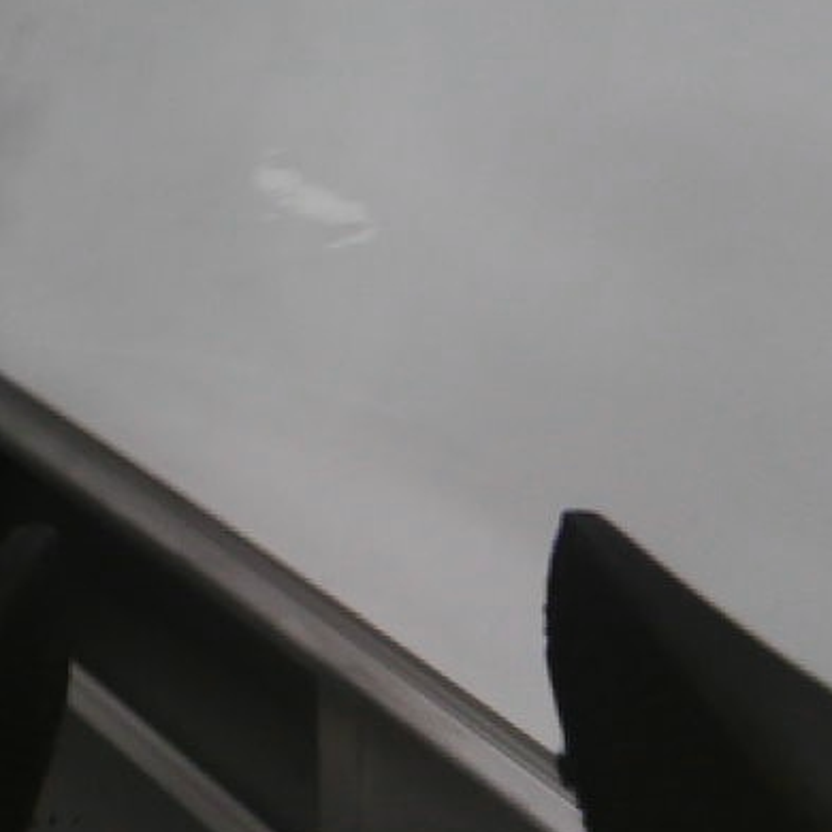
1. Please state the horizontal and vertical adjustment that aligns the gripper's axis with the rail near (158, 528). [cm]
The gripper should go 5.0 centimetres to the left and 12.2 centimetres down.
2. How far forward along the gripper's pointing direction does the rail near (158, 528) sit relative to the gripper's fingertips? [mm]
208 millimetres along the approach axis.
